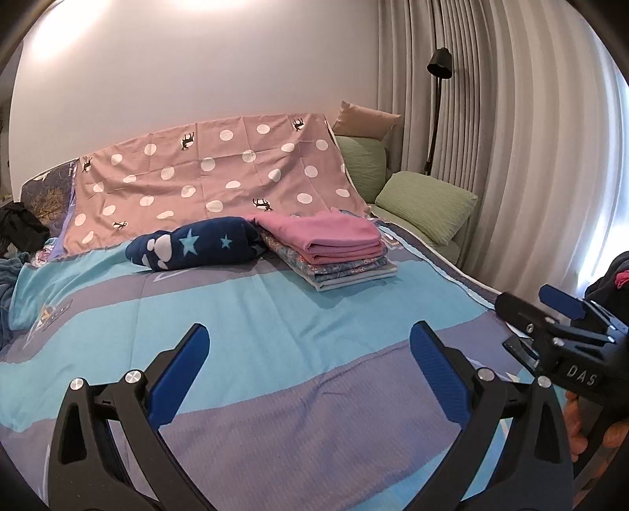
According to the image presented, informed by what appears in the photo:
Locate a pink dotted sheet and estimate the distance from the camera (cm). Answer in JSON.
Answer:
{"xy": [220, 177], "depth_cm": 103.0}

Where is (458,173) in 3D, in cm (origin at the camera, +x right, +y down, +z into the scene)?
(78.0, -43.5, 106.7)

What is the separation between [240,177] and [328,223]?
2.394ft

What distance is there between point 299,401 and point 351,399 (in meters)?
0.06

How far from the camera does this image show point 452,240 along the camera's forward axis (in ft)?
3.47

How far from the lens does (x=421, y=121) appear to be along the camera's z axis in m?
1.21

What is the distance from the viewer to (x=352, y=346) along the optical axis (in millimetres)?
319

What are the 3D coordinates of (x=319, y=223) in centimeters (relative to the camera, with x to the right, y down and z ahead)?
(1.6, -6.4, 48.8)

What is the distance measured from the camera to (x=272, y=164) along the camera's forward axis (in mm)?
1108

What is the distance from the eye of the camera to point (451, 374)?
67 mm

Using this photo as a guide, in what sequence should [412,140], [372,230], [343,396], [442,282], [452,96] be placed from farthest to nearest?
[412,140]
[452,96]
[442,282]
[372,230]
[343,396]

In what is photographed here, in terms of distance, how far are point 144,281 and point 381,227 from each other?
786mm

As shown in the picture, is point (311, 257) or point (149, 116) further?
point (149, 116)

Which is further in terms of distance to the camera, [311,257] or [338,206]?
[338,206]

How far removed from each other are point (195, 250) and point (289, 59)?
1.35 metres

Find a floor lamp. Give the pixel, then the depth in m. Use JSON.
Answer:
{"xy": [438, 67], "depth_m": 0.759}

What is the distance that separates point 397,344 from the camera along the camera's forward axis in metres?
0.32

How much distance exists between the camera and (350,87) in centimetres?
133.9

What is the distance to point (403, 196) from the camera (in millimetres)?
1182
